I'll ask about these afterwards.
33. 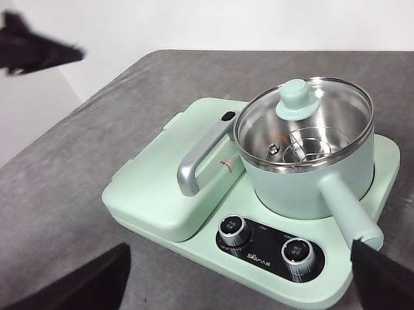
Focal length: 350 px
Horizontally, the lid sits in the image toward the right.
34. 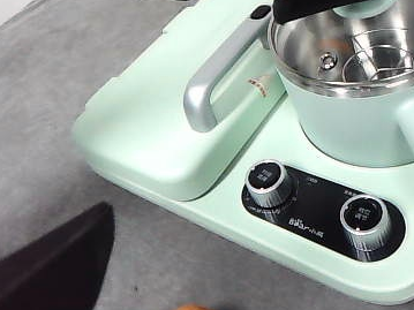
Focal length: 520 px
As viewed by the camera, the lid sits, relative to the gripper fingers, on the right.
